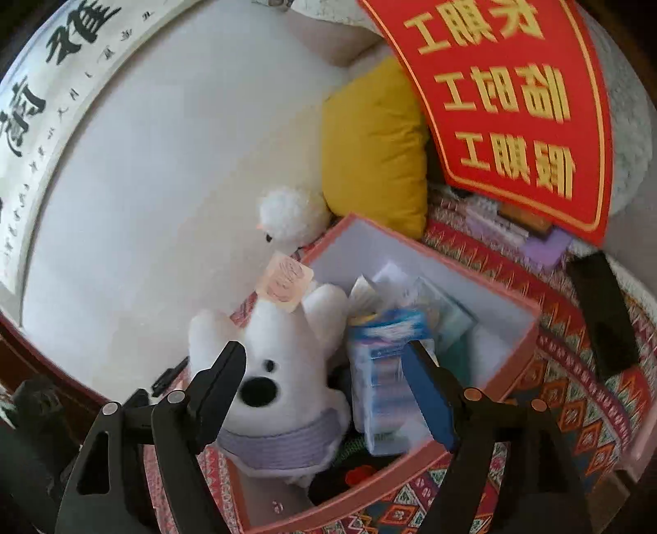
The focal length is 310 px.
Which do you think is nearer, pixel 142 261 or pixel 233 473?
pixel 233 473

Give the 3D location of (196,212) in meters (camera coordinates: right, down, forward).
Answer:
(-0.380, -0.202, 0.743)

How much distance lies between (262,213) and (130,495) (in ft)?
2.608

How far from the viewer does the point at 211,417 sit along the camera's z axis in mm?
69

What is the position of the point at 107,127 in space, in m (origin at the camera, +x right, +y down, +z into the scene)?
(-0.613, -0.427, 0.542)

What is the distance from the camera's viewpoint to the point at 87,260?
2.190 feet

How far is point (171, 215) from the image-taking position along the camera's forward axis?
2.362 ft

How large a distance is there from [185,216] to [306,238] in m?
0.345

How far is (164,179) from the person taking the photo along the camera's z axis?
671mm

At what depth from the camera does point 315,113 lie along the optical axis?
72.6cm

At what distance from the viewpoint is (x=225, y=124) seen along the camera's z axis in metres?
0.666

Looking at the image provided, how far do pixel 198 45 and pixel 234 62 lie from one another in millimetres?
121

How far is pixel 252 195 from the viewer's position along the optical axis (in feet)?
2.547

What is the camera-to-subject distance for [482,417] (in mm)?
63

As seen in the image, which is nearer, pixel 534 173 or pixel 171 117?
pixel 534 173

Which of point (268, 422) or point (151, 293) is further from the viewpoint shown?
point (151, 293)

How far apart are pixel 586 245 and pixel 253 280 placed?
834mm

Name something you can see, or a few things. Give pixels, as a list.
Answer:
- pink cardboard box (508,353)
